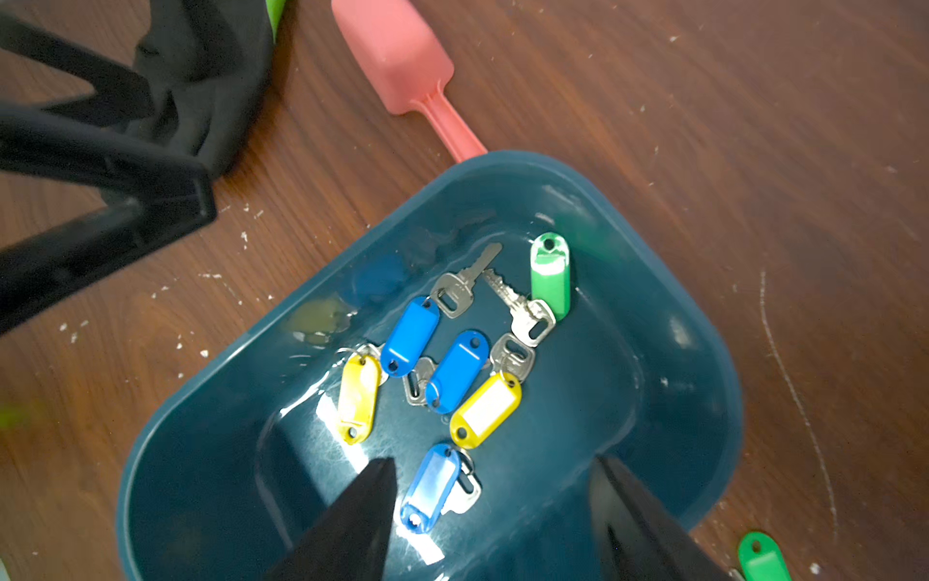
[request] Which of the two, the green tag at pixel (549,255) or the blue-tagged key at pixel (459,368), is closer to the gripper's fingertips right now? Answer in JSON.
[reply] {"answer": "blue-tagged key"}
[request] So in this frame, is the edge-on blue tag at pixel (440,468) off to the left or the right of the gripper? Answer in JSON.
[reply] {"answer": "left"}
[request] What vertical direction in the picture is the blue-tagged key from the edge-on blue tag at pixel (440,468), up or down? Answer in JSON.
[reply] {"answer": "up"}
